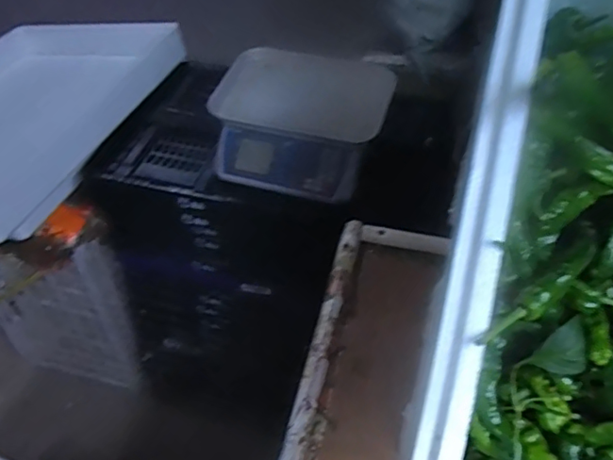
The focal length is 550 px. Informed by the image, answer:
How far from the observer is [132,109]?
1.05m

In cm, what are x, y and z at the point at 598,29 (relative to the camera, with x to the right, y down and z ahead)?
(23.4, -16.0, 43.9)

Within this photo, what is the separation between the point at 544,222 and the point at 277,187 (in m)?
0.54

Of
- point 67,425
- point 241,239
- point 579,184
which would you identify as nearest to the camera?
point 579,184

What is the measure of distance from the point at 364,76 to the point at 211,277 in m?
0.47

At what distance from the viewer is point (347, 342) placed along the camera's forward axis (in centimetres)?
68.9

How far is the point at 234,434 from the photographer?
1.28 meters

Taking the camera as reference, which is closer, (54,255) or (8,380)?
(54,255)

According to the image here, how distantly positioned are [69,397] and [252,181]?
948 mm

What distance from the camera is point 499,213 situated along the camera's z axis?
1.241 ft

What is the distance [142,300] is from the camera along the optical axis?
45.77 inches

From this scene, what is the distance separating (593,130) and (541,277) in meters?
0.12

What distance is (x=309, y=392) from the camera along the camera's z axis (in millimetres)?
617

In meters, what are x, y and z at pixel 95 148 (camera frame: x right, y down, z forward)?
(-0.392, -0.152, 1.022)

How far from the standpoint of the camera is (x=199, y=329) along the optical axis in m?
1.20

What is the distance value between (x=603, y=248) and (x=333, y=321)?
0.36 meters

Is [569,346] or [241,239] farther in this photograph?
[241,239]

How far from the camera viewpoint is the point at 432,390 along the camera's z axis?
371 millimetres

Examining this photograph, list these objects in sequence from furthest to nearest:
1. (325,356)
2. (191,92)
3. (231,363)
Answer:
(231,363), (191,92), (325,356)

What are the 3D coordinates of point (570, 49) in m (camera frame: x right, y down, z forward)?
(0.211, -0.144, 0.439)

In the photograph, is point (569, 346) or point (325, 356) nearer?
point (569, 346)

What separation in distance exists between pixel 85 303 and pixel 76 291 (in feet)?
0.18

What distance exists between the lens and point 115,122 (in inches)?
40.72
